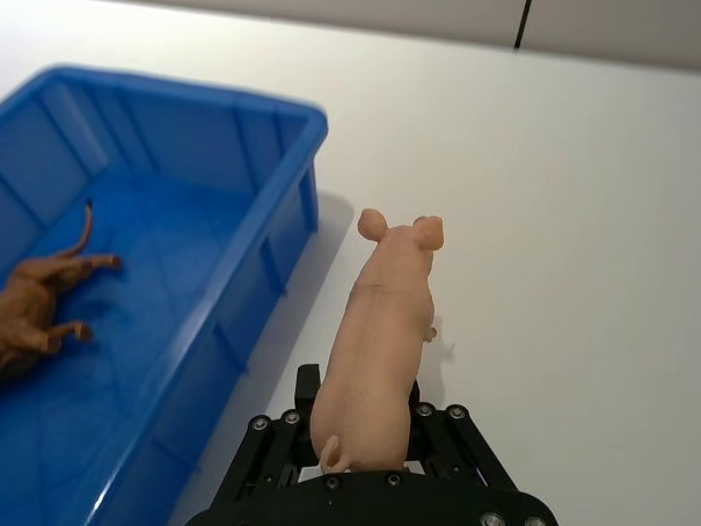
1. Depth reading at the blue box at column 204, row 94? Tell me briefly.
9.6 inches.
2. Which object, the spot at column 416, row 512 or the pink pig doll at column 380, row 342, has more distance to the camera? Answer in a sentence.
The pink pig doll at column 380, row 342 lies farther out.
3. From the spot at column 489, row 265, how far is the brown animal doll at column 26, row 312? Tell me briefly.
9.4 inches
